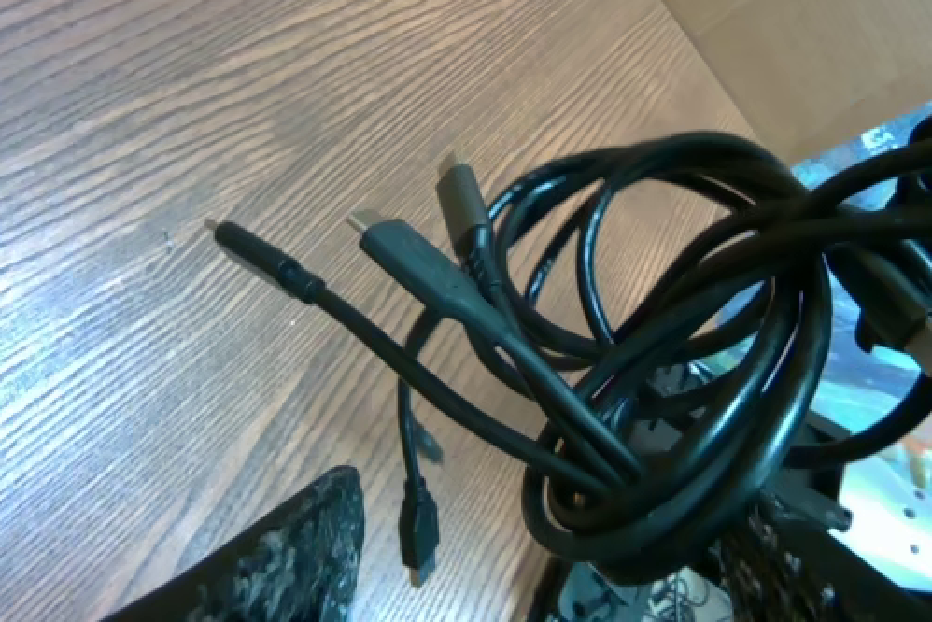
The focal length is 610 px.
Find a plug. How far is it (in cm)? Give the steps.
Location: (421, 512)
Edges: (418, 484), (418, 585)
Apparent span = 585 - 484 = 101 px
Physical span ≈ 5.5 cm
Distance = focal length × physical span / apparent span = 610 × 5.5 / 101 = 33.2 cm
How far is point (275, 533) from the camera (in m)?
0.071
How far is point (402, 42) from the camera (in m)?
0.451
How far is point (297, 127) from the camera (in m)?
0.374
